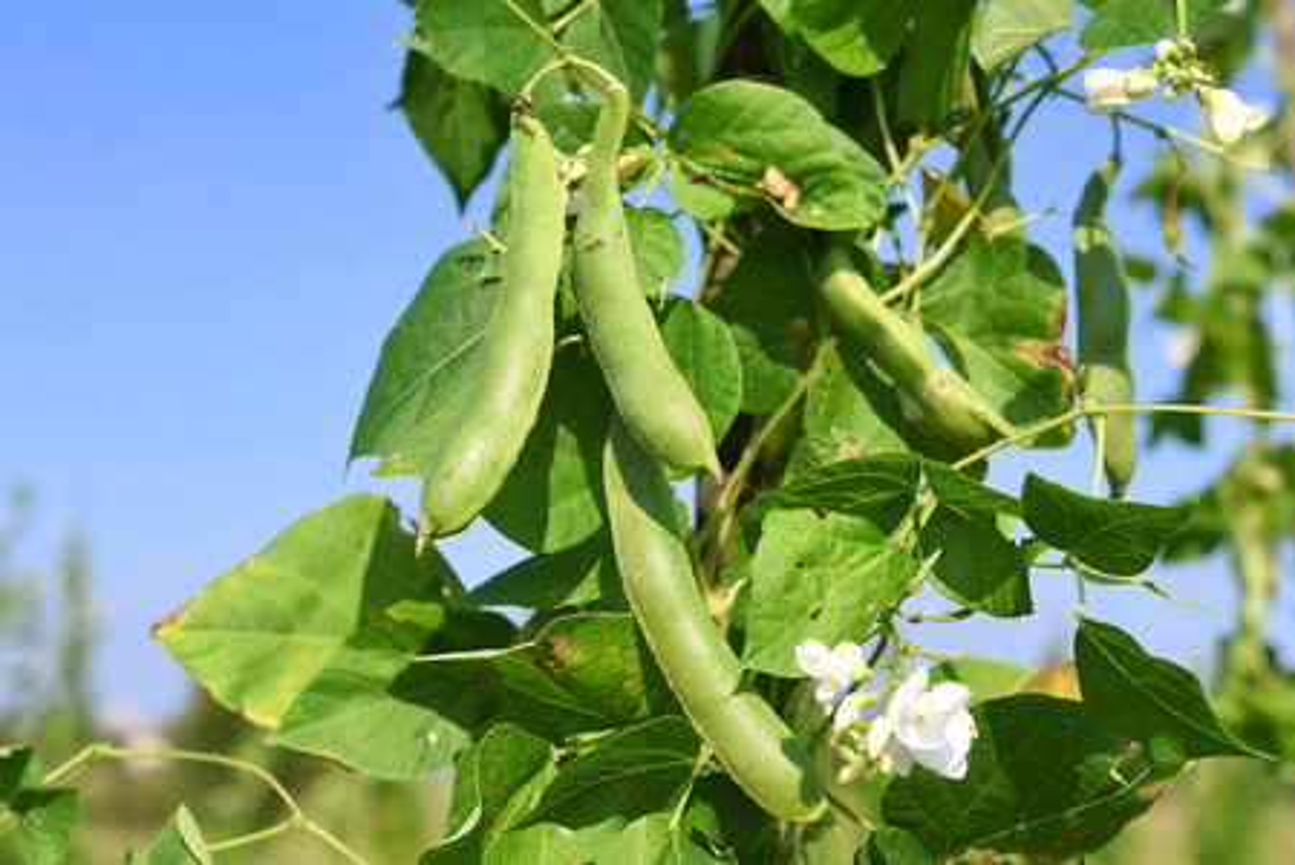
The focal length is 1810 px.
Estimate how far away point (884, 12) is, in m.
0.571
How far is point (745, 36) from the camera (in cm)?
63.6
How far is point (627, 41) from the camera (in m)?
0.598
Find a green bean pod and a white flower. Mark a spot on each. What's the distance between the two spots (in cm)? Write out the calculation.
Green bean pod: at (506, 347), depth ≈ 47.9 cm
White flower: at (927, 728), depth ≈ 47.0 cm
Difference across the image ≈ 14.8 cm
Depth difference = 47.9 - 47.0 = 0.9 cm
Total distance = sqrt(difference across the image^2 + depth difference^2) = sqrt(14.8^2 + 0.9^2) = 14.8 cm
